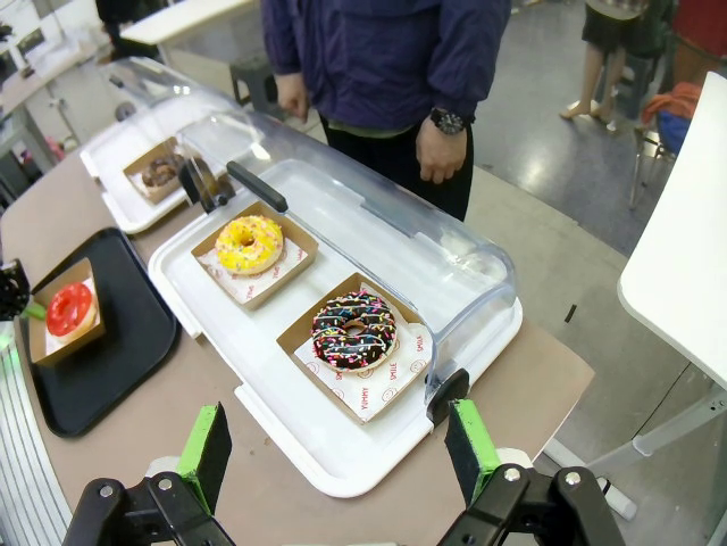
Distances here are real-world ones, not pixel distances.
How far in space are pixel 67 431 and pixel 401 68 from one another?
0.726m

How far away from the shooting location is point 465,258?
1.093 feet

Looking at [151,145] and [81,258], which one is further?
[151,145]

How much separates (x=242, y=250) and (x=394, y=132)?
36.7 cm

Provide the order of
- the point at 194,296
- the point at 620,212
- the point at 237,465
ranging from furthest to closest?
the point at 620,212 → the point at 194,296 → the point at 237,465

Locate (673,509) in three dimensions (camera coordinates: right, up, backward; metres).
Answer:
(1.008, -0.742, -0.915)

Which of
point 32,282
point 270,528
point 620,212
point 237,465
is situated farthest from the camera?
point 620,212

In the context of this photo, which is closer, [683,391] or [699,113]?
[699,113]

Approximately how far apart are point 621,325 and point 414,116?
1195 mm

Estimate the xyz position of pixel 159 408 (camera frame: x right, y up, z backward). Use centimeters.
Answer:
(-25.3, -15.8, -45.0)

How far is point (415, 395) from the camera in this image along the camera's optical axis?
43.0 centimetres

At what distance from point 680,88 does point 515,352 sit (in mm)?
1861

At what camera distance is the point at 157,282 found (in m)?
0.535

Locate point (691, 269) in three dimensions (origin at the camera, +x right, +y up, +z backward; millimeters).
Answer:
(488, 18, -477)

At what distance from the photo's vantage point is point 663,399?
1.125 meters

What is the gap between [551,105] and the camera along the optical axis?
2174mm

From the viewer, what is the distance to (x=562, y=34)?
2.810 metres

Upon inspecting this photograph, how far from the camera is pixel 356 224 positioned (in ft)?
1.178

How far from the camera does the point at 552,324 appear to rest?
4.577 ft

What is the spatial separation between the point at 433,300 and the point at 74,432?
48.9 cm

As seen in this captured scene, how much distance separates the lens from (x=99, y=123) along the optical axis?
235.7 cm

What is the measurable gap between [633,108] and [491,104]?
922mm

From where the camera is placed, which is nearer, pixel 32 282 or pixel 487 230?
pixel 32 282
